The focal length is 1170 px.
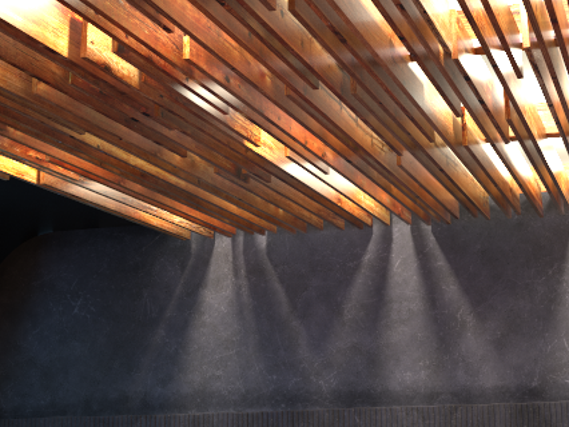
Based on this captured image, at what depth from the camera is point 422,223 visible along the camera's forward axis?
8225 mm

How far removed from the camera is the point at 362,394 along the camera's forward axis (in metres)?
8.18

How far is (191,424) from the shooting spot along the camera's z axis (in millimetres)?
8492

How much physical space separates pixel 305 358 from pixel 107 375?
4.84ft

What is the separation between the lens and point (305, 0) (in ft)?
12.5

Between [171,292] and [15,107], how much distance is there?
3771mm

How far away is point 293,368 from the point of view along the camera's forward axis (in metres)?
8.35

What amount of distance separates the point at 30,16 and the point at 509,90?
202 centimetres

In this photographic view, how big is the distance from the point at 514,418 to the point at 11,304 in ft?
12.5

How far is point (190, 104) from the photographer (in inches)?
202

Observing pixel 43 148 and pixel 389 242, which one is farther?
pixel 389 242

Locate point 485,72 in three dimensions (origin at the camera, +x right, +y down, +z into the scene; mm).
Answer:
(896, -620, 5180)

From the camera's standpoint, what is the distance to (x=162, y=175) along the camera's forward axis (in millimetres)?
6595

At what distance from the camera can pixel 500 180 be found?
6990mm

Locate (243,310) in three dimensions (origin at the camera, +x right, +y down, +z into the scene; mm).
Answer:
(-283, 662, 8532)

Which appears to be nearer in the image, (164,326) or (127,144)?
(127,144)

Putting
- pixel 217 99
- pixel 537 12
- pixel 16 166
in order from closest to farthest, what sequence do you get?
pixel 537 12
pixel 217 99
pixel 16 166

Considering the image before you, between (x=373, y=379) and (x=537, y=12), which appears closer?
(x=537, y=12)

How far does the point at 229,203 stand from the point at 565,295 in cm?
229

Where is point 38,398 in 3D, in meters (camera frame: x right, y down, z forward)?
(-1.77, 1.30, 8.91)

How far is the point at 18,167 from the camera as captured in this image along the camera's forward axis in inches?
255

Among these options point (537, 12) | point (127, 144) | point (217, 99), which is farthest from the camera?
point (127, 144)

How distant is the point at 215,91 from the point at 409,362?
12.2 feet
